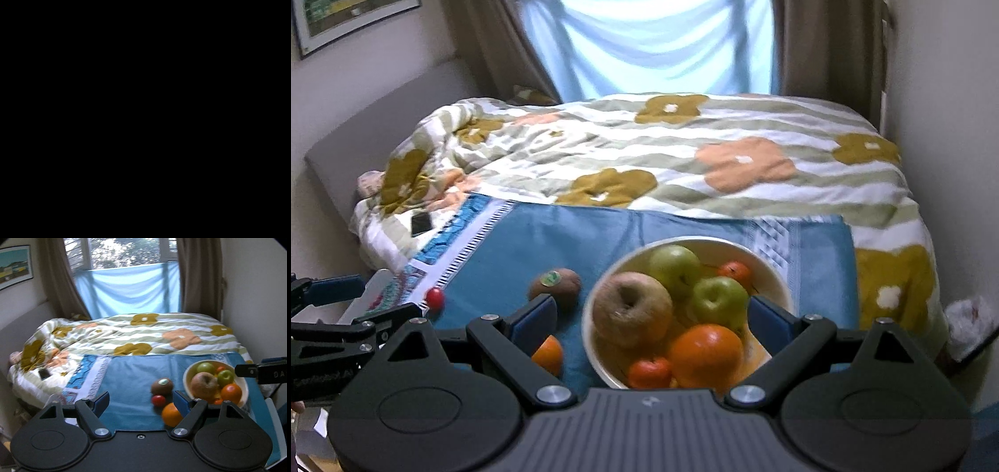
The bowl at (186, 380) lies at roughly 355 mm from the camera.
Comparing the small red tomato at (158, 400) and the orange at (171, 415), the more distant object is the small red tomato.
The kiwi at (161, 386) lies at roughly 343 mm from the camera.
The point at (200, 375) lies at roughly 308 mm from the camera.
